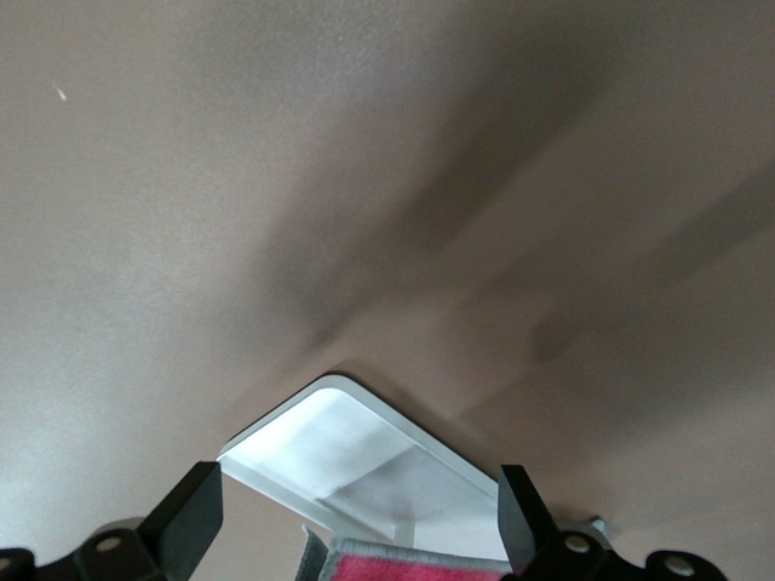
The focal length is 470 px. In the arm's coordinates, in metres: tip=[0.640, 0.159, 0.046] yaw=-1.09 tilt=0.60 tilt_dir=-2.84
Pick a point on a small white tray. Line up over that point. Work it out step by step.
Small white tray: at (363, 466)
Where the gripper would land: (381, 363)
Gap right in the picture ≈ -0.012 m
Gap up in the picture ≈ -0.079 m
Picture right, in the arm's axes = (cos(yaw), sin(yaw)) = (cos(-1.09), sin(-1.09)) = (0.462, -0.887)
Picture up, in the arm's axes = (-sin(yaw), cos(yaw)) = (0.887, 0.462)
Move = gap right × picture right + gap up × picture up = -0.012 × (0.462, -0.887) + (-0.079) × (0.887, 0.462) = (-0.076, -0.026) m
Goal = tip + move = (0.640, 0.159) + (-0.076, -0.026) = (0.564, 0.133) m
Distance to move = √((-0.076)² + (-0.026)²) = 0.080 m
Lined up to begin with (within 0.02 m)? 0.080 ≥ 0.02, so no
